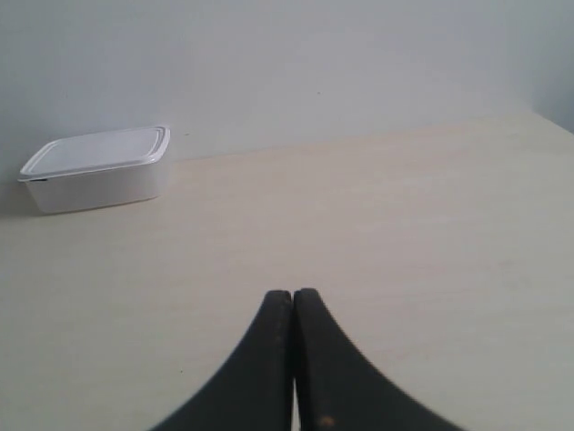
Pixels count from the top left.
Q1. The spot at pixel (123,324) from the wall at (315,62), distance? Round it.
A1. 0.44 metres.

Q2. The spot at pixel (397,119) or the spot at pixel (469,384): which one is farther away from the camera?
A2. The spot at pixel (397,119).

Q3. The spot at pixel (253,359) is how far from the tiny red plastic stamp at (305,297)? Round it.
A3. No tiny red plastic stamp in this image.

